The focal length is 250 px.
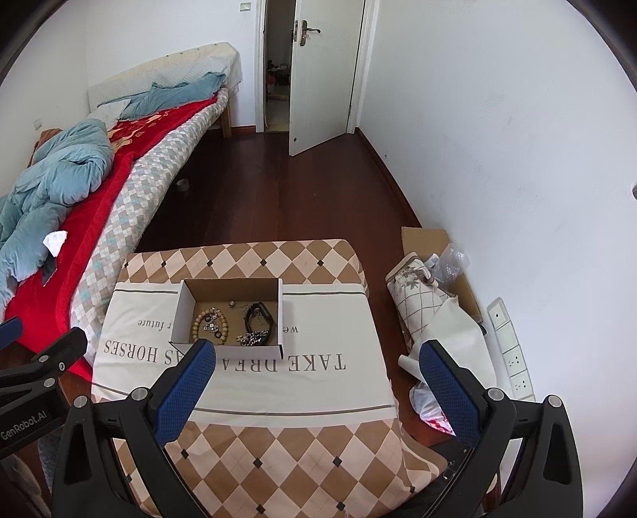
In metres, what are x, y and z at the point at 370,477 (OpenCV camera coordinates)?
(0.083, 0.321, 0.274)

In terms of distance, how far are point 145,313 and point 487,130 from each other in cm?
115.5

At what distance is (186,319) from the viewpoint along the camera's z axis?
0.390m

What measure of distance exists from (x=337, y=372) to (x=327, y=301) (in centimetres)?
13.9

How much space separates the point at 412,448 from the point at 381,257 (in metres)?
0.915

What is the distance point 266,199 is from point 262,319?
3.552 ft

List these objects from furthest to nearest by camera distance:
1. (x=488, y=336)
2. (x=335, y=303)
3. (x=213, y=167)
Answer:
(x=213, y=167) → (x=488, y=336) → (x=335, y=303)

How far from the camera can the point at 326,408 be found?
34.7cm

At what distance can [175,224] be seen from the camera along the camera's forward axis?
120.2 cm

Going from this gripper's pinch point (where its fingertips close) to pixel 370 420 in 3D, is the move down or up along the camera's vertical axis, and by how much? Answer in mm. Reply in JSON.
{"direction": "down", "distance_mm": 204}

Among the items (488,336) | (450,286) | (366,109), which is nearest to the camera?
(488,336)

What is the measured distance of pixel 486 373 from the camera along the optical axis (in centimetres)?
59.3

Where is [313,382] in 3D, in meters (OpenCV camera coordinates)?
(-0.006, 0.181, 0.372)

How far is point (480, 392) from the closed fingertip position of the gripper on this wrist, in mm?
86

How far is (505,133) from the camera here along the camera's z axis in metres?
0.537

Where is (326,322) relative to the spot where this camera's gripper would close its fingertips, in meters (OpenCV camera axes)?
(0.017, 0.058, 0.313)

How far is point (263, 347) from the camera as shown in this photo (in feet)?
1.103

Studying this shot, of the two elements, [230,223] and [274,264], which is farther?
[230,223]

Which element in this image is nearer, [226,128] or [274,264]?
[274,264]

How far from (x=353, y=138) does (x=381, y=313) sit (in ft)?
5.807

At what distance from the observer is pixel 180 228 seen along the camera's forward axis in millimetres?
1188

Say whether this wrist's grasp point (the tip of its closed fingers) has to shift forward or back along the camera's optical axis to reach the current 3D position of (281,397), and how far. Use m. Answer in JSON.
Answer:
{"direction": "forward", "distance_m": 0.223}

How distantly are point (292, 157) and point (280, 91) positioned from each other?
252.1 cm

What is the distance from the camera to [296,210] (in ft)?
4.341

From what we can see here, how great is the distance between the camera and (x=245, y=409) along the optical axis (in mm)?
333

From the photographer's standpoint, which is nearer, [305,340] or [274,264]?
[305,340]

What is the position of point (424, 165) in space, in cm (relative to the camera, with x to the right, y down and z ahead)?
(55.9, -55.0, 110.6)
